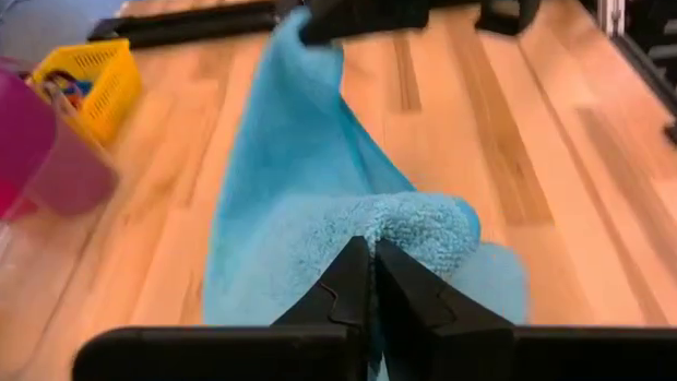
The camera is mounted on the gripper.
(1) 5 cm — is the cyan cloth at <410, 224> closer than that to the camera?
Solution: No.
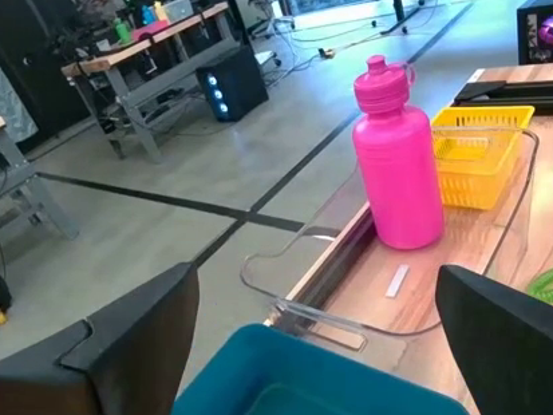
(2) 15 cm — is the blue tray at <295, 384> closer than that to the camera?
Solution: No.
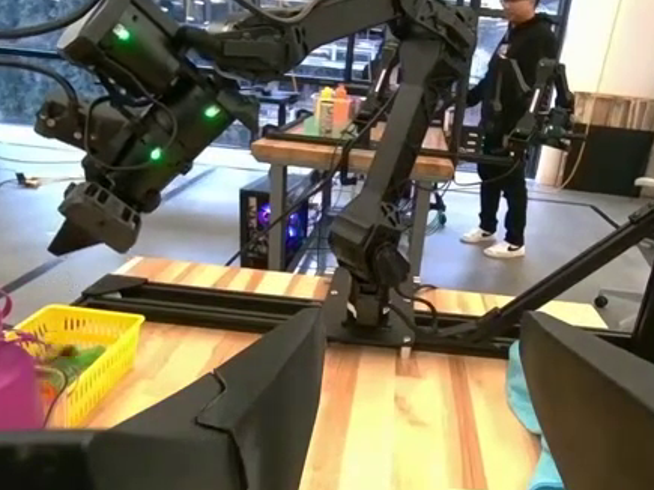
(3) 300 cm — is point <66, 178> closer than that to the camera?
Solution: No.
